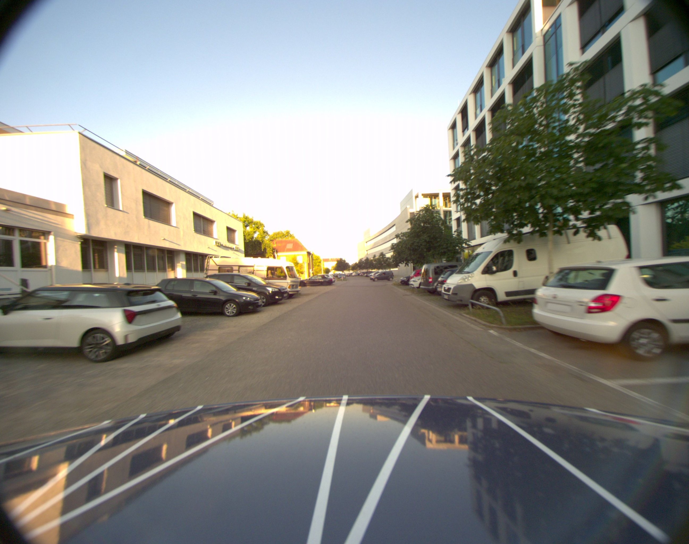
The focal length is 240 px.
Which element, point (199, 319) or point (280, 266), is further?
point (280, 266)

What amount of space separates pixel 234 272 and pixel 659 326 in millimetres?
16094

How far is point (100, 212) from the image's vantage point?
1206cm

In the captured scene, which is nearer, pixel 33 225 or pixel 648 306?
pixel 648 306

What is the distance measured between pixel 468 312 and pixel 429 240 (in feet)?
32.8

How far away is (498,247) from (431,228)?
802cm

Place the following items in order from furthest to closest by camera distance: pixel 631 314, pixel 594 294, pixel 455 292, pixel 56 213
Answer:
1. pixel 56 213
2. pixel 455 292
3. pixel 594 294
4. pixel 631 314

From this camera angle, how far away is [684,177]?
25.7ft

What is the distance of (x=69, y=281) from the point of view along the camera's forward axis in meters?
10.9

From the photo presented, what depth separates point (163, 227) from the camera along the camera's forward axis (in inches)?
648

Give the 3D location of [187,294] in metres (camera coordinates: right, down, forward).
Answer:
(-6.00, 0.75, 9.15)

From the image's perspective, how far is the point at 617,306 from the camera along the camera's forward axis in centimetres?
357

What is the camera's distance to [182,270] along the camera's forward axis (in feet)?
62.0

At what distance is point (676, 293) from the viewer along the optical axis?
356cm

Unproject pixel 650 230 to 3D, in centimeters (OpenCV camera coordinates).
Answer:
(1106, -159, 877)

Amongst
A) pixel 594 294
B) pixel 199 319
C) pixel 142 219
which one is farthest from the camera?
pixel 142 219

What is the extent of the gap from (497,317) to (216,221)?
82.1 ft

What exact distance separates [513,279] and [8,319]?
40.8 feet

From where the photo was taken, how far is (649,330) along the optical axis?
344 centimetres

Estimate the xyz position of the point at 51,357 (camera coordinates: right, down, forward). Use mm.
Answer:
(-5509, 1538, 4526)

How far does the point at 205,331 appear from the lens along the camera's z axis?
24.7 feet

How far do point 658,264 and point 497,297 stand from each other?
6395mm

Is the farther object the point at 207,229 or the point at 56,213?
the point at 207,229
